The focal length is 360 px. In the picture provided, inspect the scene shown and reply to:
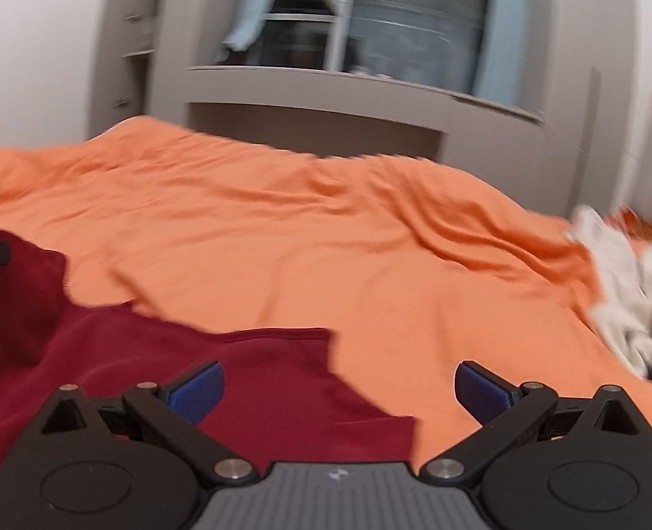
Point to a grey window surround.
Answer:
(336, 85)

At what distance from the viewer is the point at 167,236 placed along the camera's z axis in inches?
23.26

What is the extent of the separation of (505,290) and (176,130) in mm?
1202

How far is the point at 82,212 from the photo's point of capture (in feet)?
2.171

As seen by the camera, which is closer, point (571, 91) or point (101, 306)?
point (101, 306)

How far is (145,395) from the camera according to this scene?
7.9 cm

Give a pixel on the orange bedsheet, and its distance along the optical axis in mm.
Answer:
(336, 241), 647 mm

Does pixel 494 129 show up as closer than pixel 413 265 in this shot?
No

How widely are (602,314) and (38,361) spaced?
74.0 centimetres

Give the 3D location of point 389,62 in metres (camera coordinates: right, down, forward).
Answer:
(0.435, -1.432, 2.231)

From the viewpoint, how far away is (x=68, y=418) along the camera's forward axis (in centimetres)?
6.9

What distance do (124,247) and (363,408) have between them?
449mm

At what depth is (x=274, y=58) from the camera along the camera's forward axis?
2.238 metres

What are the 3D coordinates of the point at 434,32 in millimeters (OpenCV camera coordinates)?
(755, -1676, 2108)

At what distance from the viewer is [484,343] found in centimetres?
37.7

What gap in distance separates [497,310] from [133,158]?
3.799ft

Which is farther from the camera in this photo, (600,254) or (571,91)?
(571,91)

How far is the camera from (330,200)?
0.817 m

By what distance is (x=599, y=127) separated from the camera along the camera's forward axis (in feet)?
4.468
